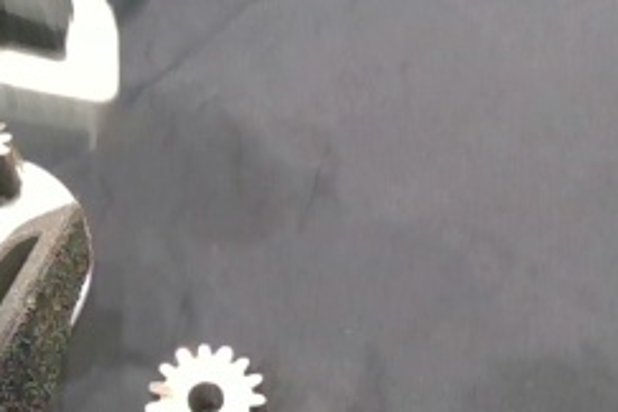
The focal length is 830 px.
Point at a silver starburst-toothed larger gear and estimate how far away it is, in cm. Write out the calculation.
Location: (207, 403)
Endpoints: (151, 404), (263, 404)
Size in the image = 263 - 151 = 112 px
Actual size: about 4.8 cm
Depth = focal length * actual size / size in the image = 830 * 4.8 / 112 = 35.6 cm
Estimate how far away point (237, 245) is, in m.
0.422
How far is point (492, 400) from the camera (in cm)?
38.9
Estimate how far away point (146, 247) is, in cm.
42.0
